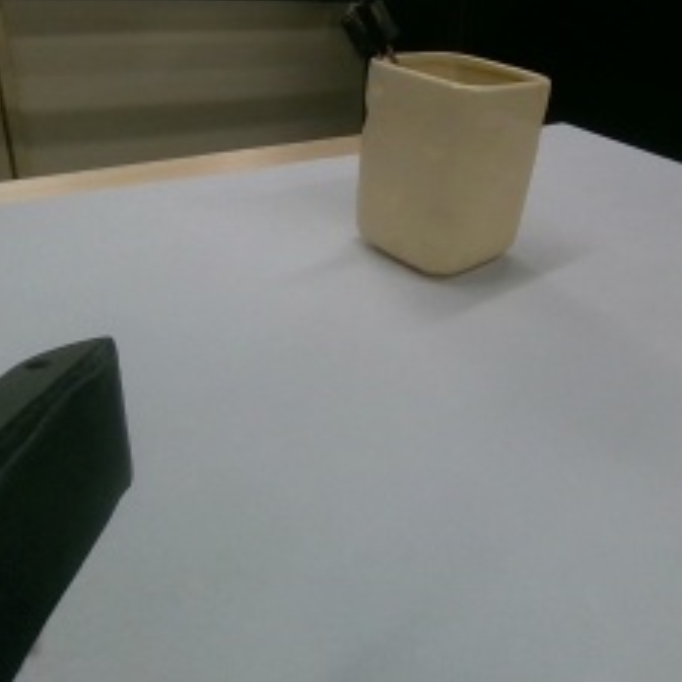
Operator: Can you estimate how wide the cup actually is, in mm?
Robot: 100 millimeters.
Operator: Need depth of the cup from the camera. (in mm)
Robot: 345 millimeters.
